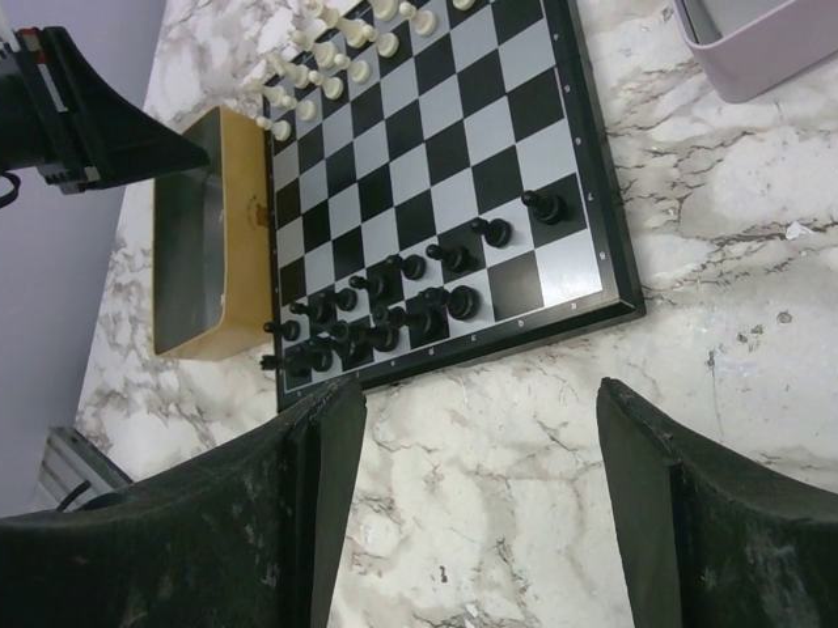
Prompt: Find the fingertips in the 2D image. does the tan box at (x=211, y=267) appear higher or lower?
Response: higher

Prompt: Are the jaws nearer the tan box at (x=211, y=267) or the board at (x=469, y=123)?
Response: the board

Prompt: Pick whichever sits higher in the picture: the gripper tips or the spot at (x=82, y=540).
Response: the gripper tips

